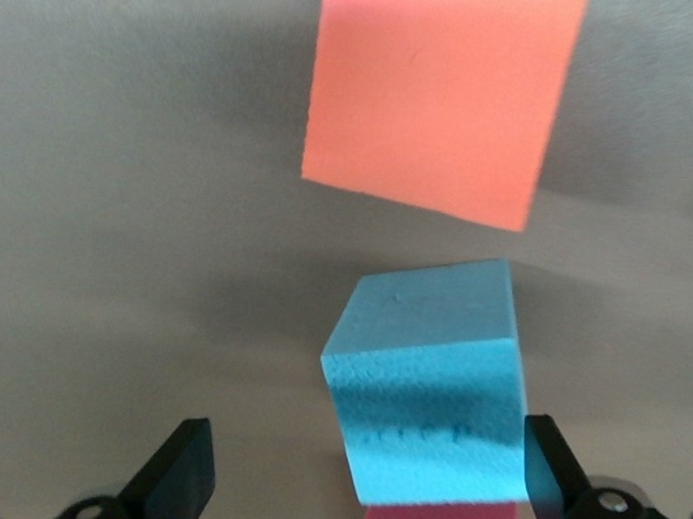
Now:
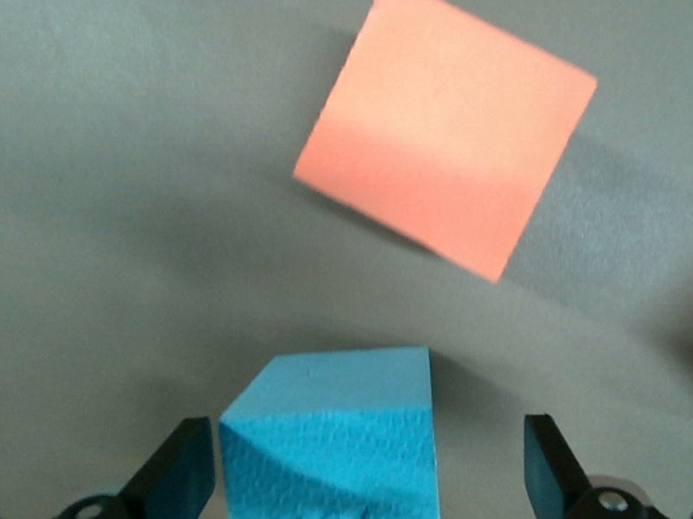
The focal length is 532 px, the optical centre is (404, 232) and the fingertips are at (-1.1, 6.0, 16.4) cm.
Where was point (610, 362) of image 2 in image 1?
[677, 247]
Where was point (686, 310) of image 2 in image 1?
out of view
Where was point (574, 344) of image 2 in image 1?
[635, 237]
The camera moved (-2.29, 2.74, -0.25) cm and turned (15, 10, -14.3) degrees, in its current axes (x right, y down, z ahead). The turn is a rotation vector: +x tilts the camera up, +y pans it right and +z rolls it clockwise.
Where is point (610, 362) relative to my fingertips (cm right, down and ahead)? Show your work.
Match in image 1: (677, 247)
Lens distortion: small
With the camera's turn undone = (677, 247) rotated by (-15, -10, 14.3) degrees = (552, 440)
Disparity in y = 440 − 362 = 78 px
Pixels from centre = 440 − 232 = 208 px
Depth = (focal length × move down − pixels from centre × move ahead) / disparity = (532 × 2.74 − 208 × (-0.25)) / 78 = (1457.68 − (-52)) / 78 = 1509.68 / 78 = 19.4 cm
Right of the camera = (x − centre x) × depth / focal length = (610 − 404) × 19.4 / 532 = 7.5 cm
Down from the camera = (y − centre y) × depth / focal length = (362 − 232) × 19.4 / 532 = 4.7 cm
Offset = (right, down, depth) − fingertips = (7.5, 4.7, 19.4) − (-1.1, 6.0, 16.4) = (8.6, -1.3, 3.0) cm
Is that point where the fingertips would close? no
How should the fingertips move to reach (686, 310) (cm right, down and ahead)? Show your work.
Match in image 1: out of view, so can't triangulate
Depth by eye ≈ 19.7 cm
Right of the camera ≈ 10.6 cm
Down from the camera ≈ 2.9 cm
Offset = (right, down, depth) − fingertips = (10.6, 2.9, 19.7) − (-1.1, 6.0, 16.4) = (11.7, -3.1, 3.3) cm
Is that point where the fingertips would close? no
